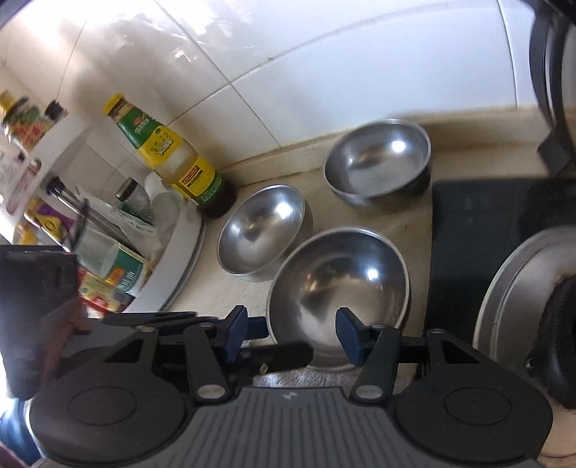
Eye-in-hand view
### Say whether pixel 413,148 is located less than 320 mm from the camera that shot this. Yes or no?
yes

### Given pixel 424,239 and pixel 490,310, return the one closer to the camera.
pixel 490,310

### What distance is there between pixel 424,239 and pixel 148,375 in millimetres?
249 mm

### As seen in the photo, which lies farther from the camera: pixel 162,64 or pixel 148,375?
pixel 162,64

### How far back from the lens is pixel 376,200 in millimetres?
224 mm

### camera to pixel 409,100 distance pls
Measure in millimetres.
251 mm

